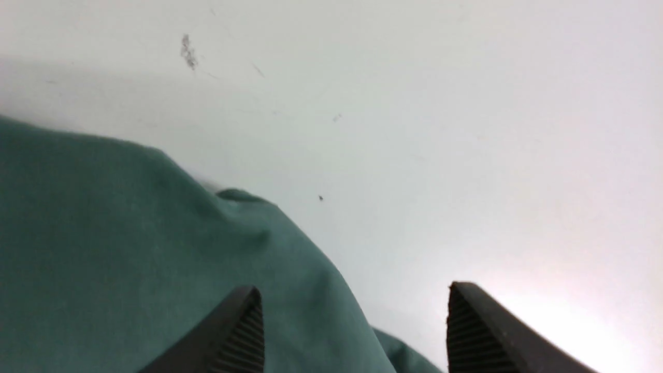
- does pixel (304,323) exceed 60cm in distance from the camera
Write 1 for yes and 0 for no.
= 0
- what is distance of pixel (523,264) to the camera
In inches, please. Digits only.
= 11.8
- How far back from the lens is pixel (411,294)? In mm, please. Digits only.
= 282
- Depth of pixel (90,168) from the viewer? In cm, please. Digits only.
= 24.7
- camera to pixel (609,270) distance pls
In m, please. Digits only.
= 0.313
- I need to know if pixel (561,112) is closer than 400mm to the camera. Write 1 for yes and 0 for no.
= 1
